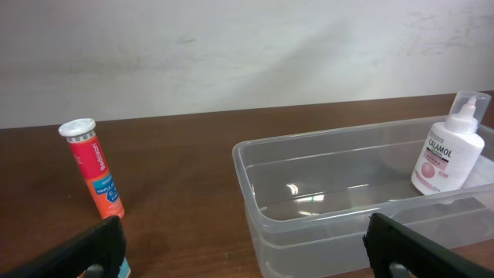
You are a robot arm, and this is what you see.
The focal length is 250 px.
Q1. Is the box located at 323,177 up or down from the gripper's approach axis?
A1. down

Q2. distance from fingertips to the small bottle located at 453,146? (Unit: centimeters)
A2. 32.7

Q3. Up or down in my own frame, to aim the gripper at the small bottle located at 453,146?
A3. down

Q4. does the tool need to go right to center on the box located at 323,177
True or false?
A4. true

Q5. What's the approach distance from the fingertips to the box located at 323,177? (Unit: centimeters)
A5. 21.6

